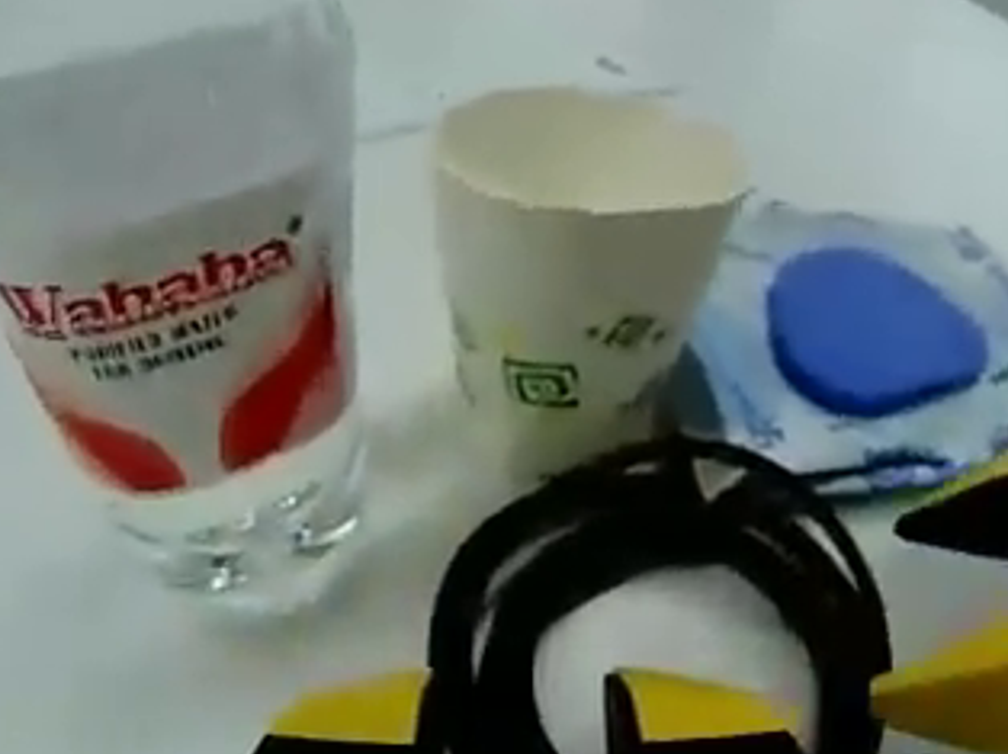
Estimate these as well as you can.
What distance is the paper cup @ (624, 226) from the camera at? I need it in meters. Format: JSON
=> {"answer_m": 0.129}
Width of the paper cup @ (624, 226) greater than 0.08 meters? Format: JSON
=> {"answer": false}
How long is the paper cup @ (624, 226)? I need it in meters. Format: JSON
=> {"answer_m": 0.092}
